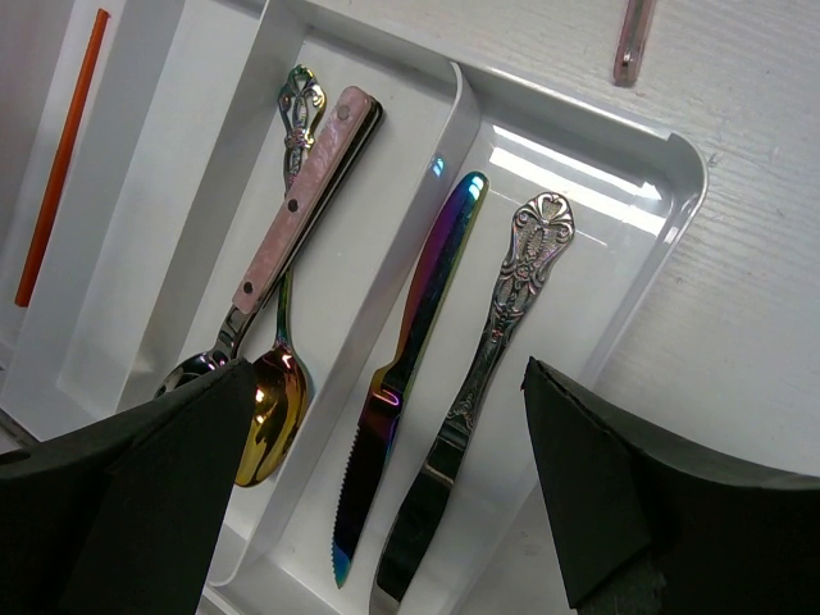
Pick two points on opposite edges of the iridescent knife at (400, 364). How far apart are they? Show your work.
Real size ≈ 19.9 cm
Endpoints: (332, 552), (470, 173)
Apparent size = √((470 - 332)² + (552 - 173)²) = 403 px
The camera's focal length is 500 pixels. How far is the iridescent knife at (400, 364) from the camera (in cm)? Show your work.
Depth = focal length × real size / apparent size = 500 × 19.9 / 403 = 24.7 cm
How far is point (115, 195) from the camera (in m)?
0.29
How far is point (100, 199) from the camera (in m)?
0.28
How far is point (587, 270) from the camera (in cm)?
21.2
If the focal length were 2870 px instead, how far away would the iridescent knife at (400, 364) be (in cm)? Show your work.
Depth = focal length × real size / apparent size = 2870 × 19.9 / 403 = 141.7 cm
